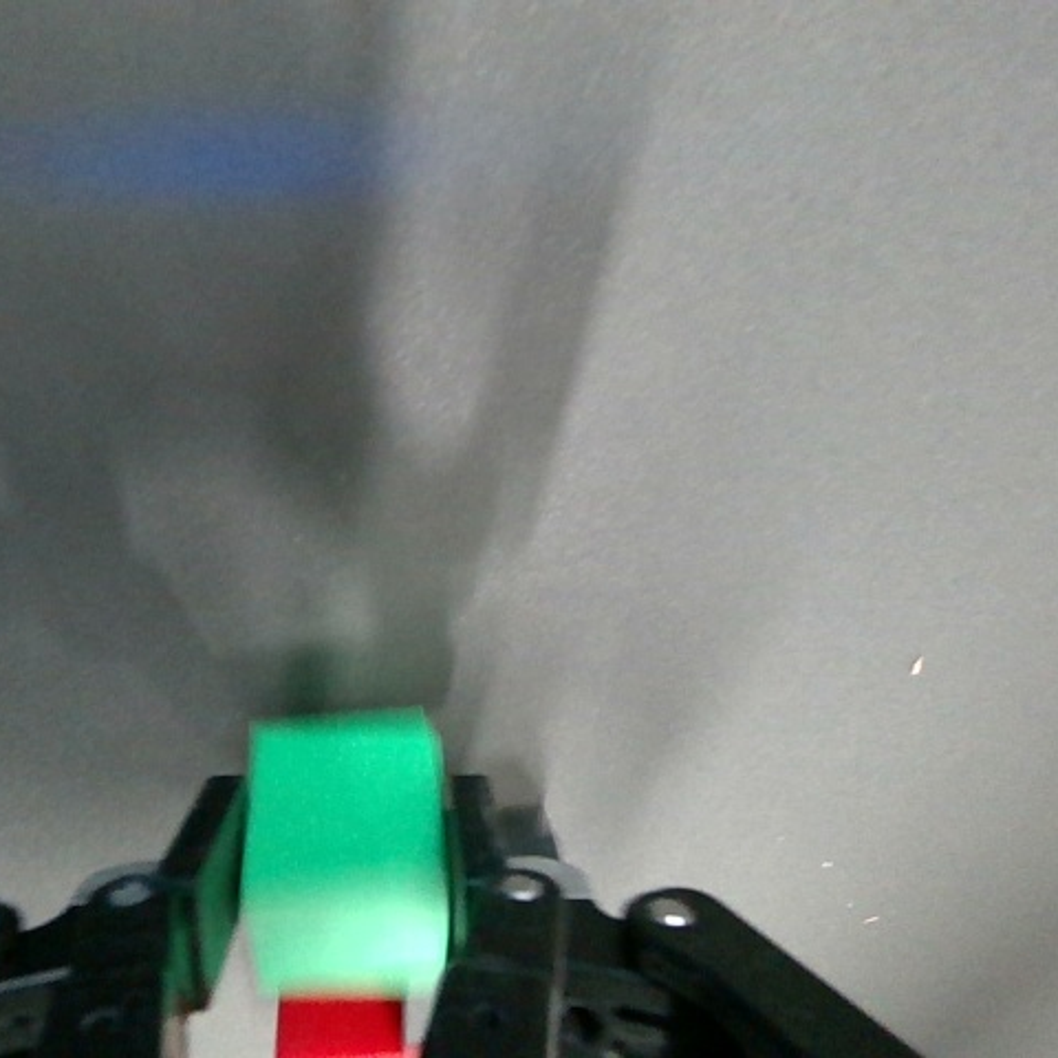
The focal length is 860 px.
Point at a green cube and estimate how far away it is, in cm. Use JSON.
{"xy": [342, 849], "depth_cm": 14.0}
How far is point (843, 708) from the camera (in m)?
0.185
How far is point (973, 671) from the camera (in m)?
0.182
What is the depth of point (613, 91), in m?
0.110
